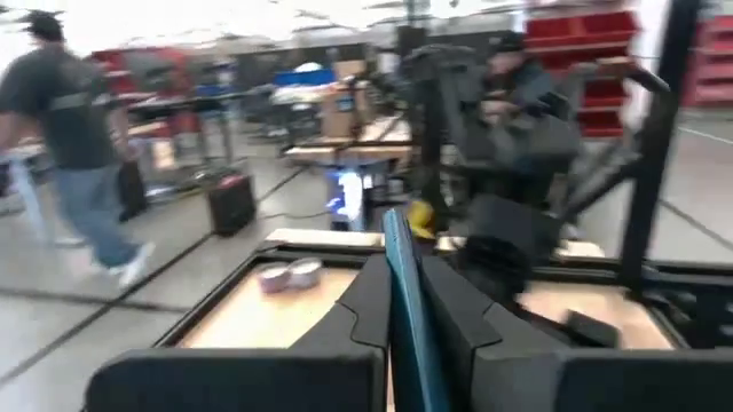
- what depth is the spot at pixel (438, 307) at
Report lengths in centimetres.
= 8.5
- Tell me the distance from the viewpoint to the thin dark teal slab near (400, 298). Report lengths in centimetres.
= 9.2
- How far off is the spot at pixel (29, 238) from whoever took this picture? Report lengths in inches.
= 139.2
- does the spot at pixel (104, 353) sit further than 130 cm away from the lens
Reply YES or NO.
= YES
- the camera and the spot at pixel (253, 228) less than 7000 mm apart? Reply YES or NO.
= YES
